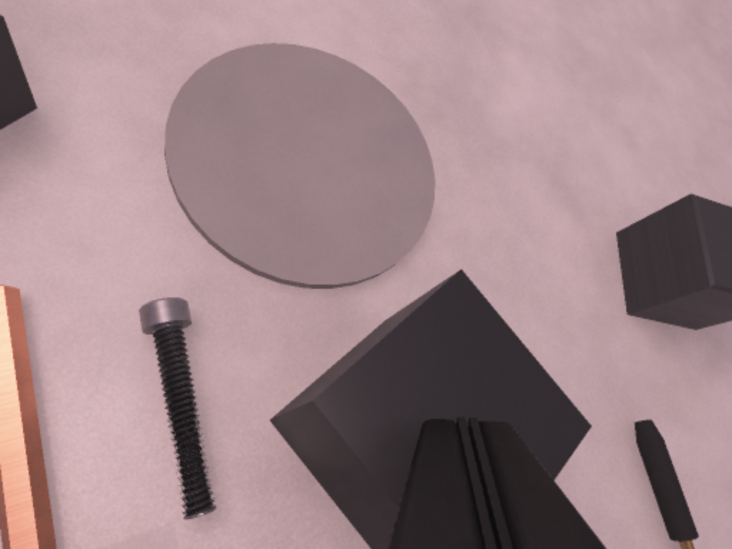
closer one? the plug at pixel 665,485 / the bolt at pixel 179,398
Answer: bolt
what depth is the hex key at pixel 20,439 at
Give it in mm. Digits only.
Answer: 111
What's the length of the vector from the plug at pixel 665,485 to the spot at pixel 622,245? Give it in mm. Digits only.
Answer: 93
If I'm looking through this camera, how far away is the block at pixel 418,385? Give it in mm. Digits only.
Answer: 105
